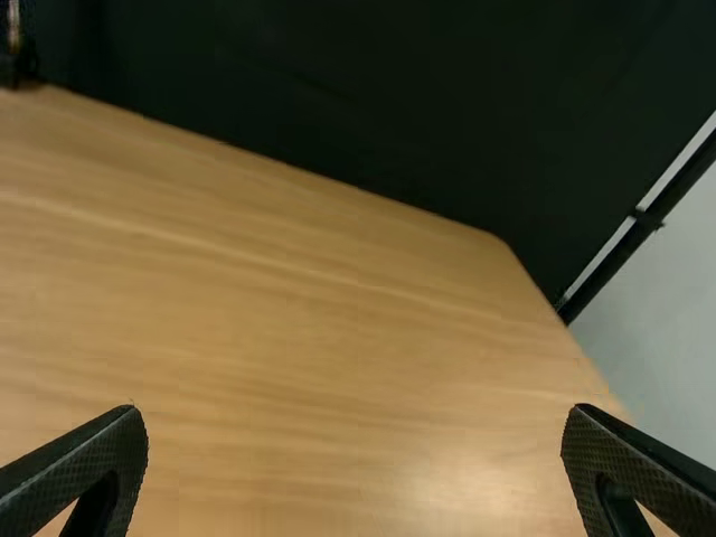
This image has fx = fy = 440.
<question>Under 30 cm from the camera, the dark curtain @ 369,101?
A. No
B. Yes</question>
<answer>A</answer>
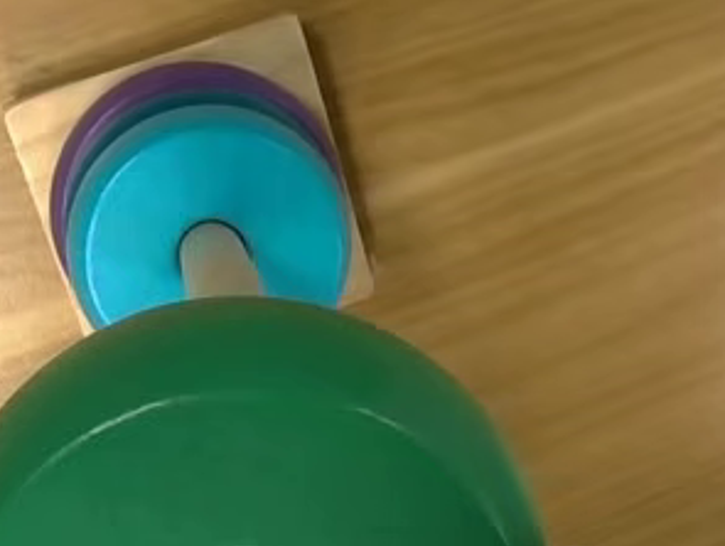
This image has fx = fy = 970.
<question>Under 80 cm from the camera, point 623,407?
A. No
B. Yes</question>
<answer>B</answer>
